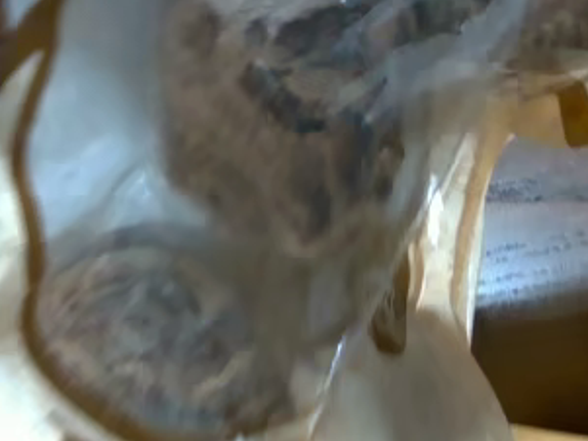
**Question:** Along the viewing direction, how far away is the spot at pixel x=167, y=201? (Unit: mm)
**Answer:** About 114 millimetres.

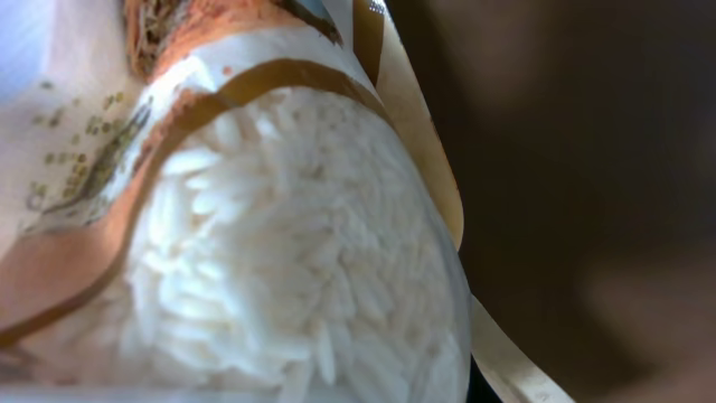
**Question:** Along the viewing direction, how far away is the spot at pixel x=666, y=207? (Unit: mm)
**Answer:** About 105 millimetres.

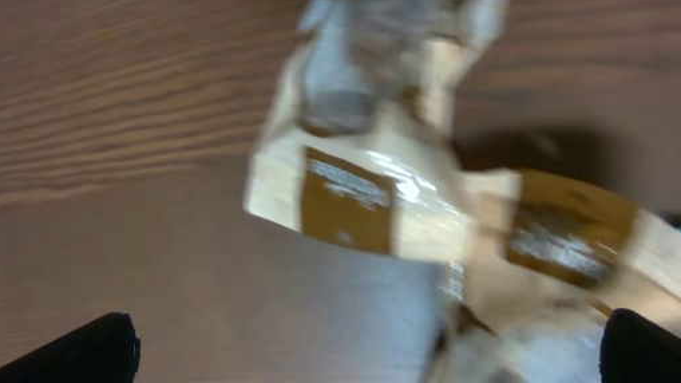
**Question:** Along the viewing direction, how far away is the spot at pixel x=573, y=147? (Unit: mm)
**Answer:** About 275 millimetres.

